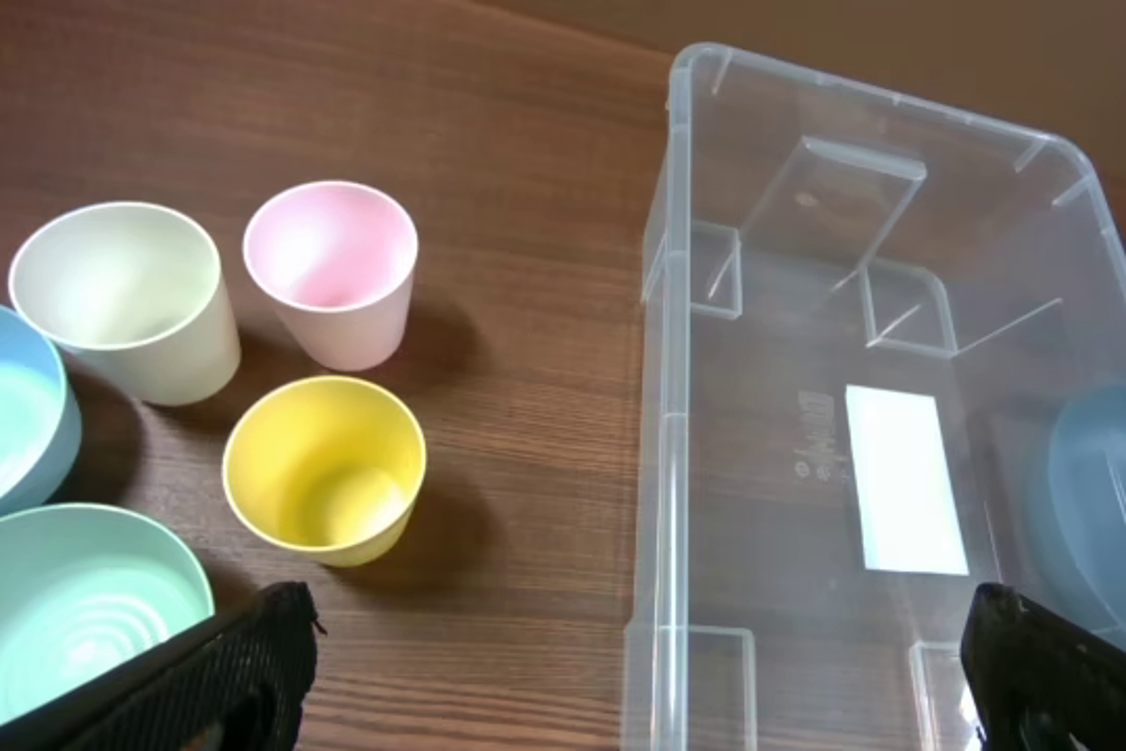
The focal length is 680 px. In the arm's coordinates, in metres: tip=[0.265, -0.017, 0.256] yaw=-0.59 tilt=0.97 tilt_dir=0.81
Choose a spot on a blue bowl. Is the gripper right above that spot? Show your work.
Blue bowl: pixel (28, 416)
Spot straight below the gripper: (504, 700)
Offset right in the picture: about -0.240 m
Offset up in the picture: about 0.118 m
Picture right, in the arm's axes = (cos(yaw), sin(yaw)) = (cos(-0.59), sin(-0.59)) = (0.831, -0.556)
Picture up, in the arm's axes = (-sin(yaw), cos(yaw)) = (0.556, 0.831)
Move = offset right * picture right + offset up * picture up = -0.240 * (0.831, -0.556) + 0.118 * (0.556, 0.831) = (-0.134, 0.231) m
New position = tip + move = (0.265, -0.017) + (-0.134, 0.231) = (0.131, 0.214) m
Length of the move = sqrt((-0.134)^2 + 0.231^2) = 0.267 m
Lined up (within 0.02 m)? 0.267 >= 0.02, so no
